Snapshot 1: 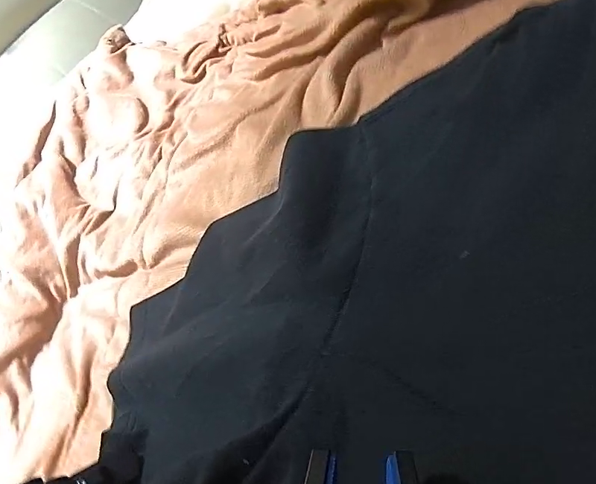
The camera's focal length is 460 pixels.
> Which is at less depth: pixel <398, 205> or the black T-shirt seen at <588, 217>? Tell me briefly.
The black T-shirt seen at <588, 217> is nearer the lens.
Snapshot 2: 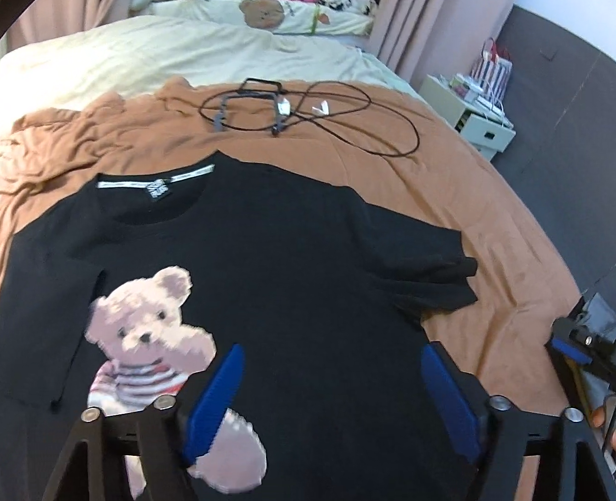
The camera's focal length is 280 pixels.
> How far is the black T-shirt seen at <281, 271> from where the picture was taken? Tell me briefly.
It's about 30.9 centimetres away.
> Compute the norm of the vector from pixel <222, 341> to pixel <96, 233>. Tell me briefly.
Around 21.5 centimetres, point to point.
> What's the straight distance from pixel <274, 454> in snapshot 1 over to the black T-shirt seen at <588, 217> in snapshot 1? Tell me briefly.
roughly 14.4 centimetres
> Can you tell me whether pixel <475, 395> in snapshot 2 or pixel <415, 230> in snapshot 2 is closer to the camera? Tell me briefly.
pixel <475, 395> in snapshot 2
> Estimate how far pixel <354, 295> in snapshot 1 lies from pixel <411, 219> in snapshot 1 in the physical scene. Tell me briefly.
Roughly 3.9 centimetres.
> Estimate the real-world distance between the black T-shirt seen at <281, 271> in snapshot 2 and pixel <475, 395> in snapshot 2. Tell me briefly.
Looks like 25.6 centimetres.
